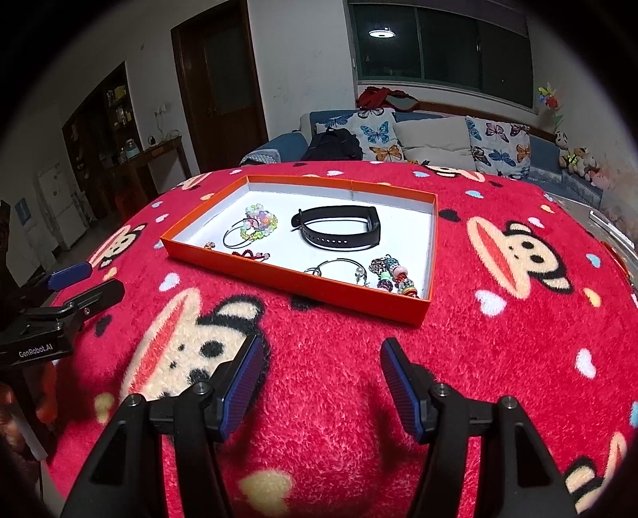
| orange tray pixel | x=294, y=285 |
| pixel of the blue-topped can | not in frame |
